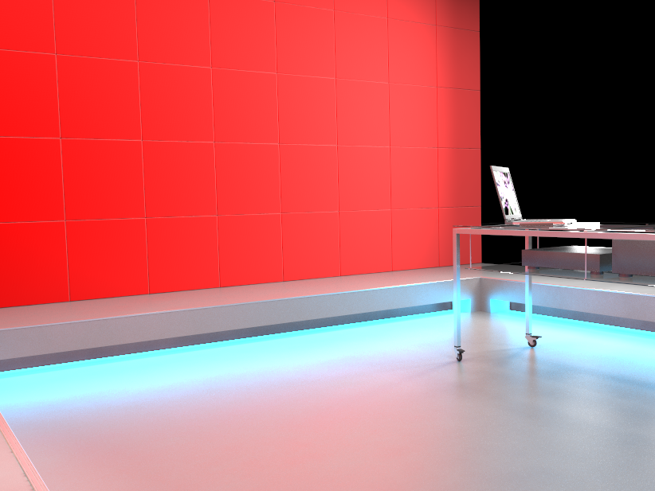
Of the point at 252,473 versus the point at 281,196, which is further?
the point at 281,196

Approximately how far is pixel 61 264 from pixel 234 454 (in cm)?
247

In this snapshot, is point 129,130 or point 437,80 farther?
point 437,80

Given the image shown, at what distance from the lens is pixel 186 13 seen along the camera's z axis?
4.70m

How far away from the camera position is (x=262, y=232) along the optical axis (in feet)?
16.6

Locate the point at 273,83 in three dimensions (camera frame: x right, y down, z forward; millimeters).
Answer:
(-383, -1152, 5063)

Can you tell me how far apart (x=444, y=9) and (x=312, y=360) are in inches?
139

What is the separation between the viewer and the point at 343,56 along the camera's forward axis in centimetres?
537

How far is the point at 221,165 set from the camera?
4868 millimetres

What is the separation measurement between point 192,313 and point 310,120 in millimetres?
1937

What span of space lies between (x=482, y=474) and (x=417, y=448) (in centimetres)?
29

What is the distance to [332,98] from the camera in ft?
17.5

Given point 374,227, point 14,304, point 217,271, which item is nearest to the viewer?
point 14,304

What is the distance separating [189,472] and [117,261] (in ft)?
8.45

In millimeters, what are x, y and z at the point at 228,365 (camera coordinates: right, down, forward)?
(-508, 617, 3614)

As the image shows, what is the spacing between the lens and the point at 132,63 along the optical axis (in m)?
4.52

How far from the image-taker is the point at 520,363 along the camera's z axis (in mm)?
3495

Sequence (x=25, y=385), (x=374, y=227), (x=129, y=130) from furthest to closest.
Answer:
1. (x=374, y=227)
2. (x=129, y=130)
3. (x=25, y=385)

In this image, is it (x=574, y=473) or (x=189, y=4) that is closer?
(x=574, y=473)

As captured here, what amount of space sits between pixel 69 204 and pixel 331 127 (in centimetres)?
199

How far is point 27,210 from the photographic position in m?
4.22

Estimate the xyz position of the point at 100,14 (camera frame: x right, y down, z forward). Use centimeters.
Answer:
(-140, -143, 440)

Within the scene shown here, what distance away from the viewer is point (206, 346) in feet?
13.5
